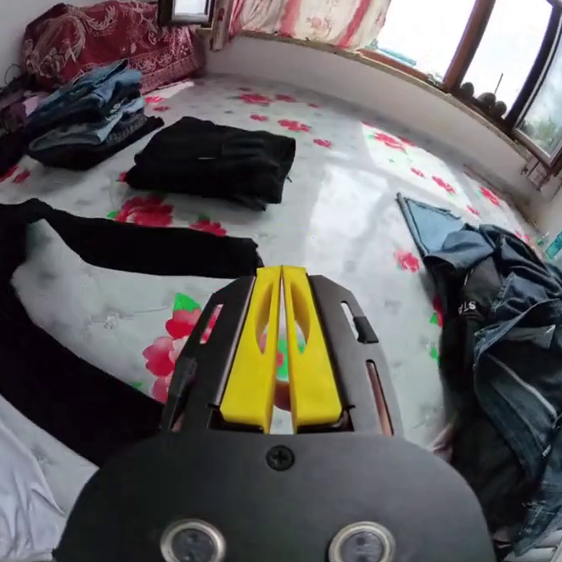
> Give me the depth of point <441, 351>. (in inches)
roughly 18.1 inches
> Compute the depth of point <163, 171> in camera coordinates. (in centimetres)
roughly 49.5 centimetres
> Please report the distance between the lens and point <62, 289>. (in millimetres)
roughly 362 millimetres
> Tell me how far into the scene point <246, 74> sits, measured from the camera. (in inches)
roughly 52.0 inches
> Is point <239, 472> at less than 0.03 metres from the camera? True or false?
false
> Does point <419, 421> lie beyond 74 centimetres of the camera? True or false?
false
